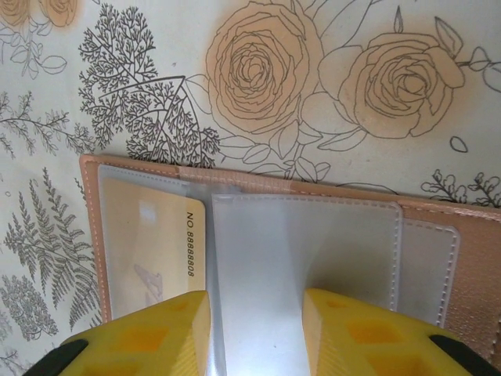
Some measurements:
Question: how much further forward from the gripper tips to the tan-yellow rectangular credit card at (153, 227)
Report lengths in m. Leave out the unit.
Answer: 0.034

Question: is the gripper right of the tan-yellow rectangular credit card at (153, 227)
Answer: Yep

